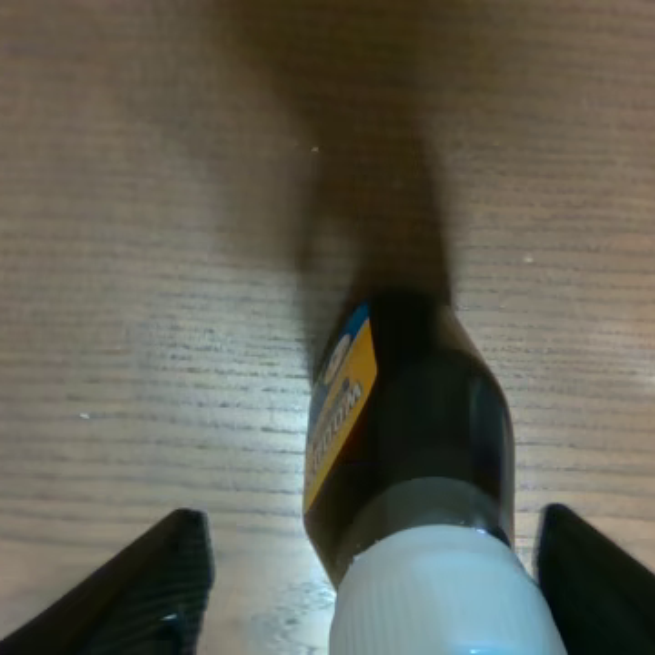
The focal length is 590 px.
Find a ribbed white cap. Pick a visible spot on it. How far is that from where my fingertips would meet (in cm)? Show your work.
Where the fingertips would meet: pixel (349, 537), depth ≈ 9.5 cm
Ribbed white cap: pixel (439, 597), depth ≈ 6.7 cm
Ahead = object depth − fingertip depth = 6.7 − 9.5 = -2.8 cm
Right of the fingertips ≈ 1.1 cm
Down from the fingertips ≈ -0.3 cm
Distance = √(ahead² + right² + down²) = √((-2.8)² + 1.1² + (-0.3)²) = 3.0 cm
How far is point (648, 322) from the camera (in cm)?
17.0
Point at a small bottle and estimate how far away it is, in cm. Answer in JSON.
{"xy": [412, 443], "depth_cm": 9.6}
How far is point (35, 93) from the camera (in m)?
0.142
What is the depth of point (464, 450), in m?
0.095
